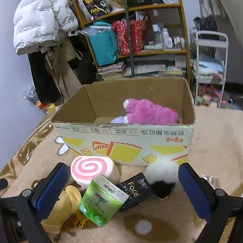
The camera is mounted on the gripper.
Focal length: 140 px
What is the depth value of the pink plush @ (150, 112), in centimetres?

Around 25.4 centimetres

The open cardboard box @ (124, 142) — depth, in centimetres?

Around 20.7 centimetres

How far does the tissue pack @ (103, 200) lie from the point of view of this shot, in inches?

Around 6.1 inches

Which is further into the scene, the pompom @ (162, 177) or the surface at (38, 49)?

The surface at (38, 49)

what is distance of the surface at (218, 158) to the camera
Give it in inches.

Around 8.3 inches

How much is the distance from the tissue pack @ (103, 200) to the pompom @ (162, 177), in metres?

Around 0.092 metres

